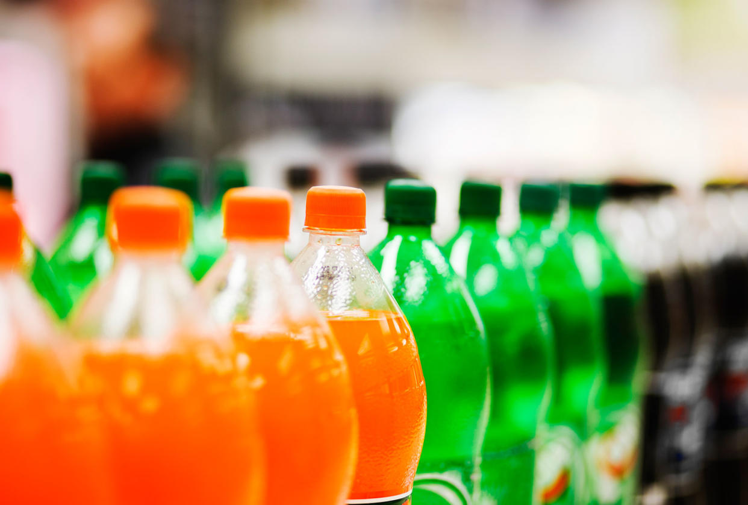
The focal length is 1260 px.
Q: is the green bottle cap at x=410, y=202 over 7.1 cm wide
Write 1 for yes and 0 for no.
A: 0
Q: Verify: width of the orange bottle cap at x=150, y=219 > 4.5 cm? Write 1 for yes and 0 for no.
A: 0
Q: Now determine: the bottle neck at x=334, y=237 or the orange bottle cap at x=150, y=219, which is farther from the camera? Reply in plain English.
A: Between the bottle neck at x=334, y=237 and the orange bottle cap at x=150, y=219, the object deeper in the scene is the bottle neck.
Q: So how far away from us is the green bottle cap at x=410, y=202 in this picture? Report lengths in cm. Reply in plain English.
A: The distance between the camera and the green bottle cap at x=410, y=202 comes out to 68.8 cm.
